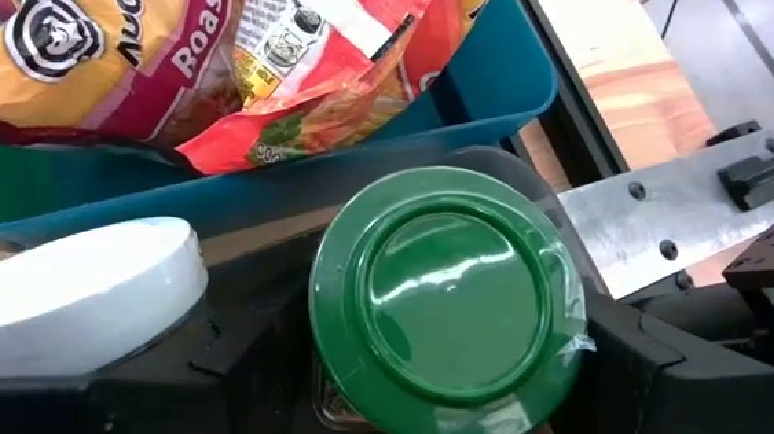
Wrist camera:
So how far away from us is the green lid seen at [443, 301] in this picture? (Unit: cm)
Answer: 7.3 cm
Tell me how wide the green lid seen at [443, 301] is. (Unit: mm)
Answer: 47 mm
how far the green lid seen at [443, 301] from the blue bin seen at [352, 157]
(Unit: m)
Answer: 0.068 m
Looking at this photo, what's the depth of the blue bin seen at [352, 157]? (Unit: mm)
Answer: 131 mm
